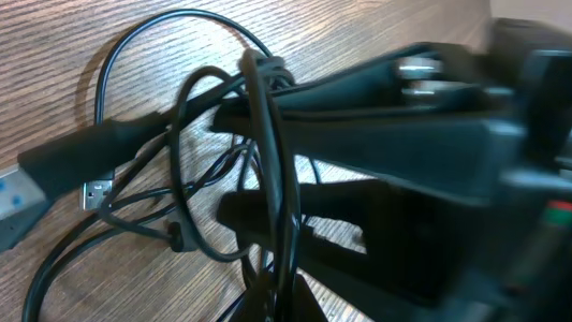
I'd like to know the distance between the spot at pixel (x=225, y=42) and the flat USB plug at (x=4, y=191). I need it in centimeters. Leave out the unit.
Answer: 13.3
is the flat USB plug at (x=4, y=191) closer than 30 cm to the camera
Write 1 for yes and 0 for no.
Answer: 1
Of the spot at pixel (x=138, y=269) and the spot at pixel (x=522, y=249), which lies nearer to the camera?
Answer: spot at pixel (x=522, y=249)
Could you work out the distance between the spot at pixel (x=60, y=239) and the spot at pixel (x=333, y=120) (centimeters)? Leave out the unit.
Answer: 12.5
